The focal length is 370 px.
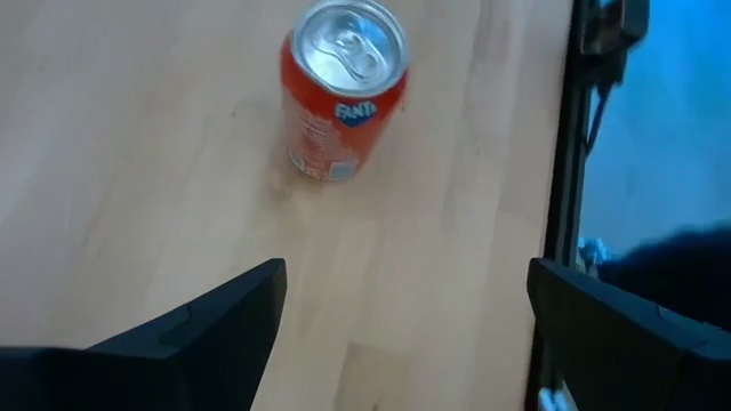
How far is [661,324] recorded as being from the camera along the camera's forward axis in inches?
2.57

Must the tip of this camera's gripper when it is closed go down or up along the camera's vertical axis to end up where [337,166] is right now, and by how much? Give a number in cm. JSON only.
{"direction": "up", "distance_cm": 4.7}

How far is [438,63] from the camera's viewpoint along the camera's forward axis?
32.3cm

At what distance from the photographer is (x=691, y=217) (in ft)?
4.501

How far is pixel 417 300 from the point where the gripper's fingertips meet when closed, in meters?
0.179

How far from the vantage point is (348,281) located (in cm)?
27.2

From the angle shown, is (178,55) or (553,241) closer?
(178,55)

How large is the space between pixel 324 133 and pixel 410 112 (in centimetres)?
13.6

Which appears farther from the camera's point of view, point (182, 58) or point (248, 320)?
point (182, 58)

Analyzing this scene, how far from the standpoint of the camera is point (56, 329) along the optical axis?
0.231m

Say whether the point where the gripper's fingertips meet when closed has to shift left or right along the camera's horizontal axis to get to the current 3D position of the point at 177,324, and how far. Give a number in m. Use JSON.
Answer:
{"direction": "left", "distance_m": 0.044}

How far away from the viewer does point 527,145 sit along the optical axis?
325 mm

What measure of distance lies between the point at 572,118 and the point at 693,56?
5.826 feet

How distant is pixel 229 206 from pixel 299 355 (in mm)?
117

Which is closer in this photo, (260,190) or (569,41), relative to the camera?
(260,190)

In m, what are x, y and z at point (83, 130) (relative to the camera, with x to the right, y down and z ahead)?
(-0.200, -0.055, 0.256)

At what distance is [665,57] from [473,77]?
1708 mm

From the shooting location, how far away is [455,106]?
31.8cm

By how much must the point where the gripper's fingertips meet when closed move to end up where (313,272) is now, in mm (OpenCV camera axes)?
(-50, 27, 159)

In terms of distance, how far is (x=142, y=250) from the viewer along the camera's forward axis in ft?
0.817

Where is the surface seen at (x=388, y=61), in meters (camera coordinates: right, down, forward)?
(0.009, -0.070, 0.174)

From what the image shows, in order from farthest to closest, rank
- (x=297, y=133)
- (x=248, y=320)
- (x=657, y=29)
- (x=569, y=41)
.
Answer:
(x=657, y=29) > (x=569, y=41) > (x=297, y=133) > (x=248, y=320)

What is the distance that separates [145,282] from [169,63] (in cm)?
16.2

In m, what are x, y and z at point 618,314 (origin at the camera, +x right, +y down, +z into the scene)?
(0.048, 0.020, 0.070)

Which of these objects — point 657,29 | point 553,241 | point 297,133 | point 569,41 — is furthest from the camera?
point 657,29

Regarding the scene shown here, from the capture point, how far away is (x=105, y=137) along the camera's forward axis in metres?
0.258

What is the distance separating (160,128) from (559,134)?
33.4 cm
